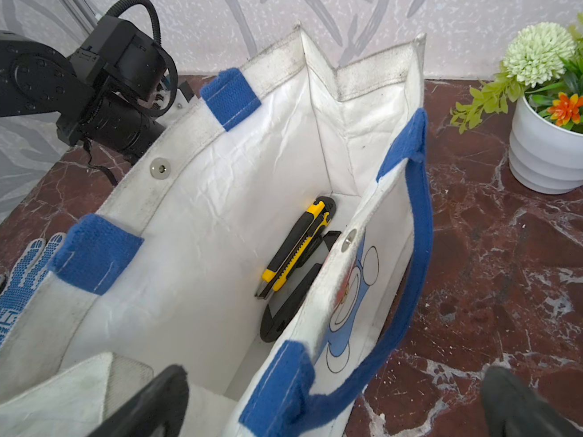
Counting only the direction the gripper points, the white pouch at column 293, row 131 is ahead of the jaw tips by 0.24 meters.
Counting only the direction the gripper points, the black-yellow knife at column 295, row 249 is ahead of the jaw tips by 0.26 meters.
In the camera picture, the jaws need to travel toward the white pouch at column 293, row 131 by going up.
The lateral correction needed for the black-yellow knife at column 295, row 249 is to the left.
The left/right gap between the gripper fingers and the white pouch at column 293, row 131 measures 0.04 meters to the left.
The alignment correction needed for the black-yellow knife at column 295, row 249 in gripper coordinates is 0.05 meters to the left and 0.13 meters down.
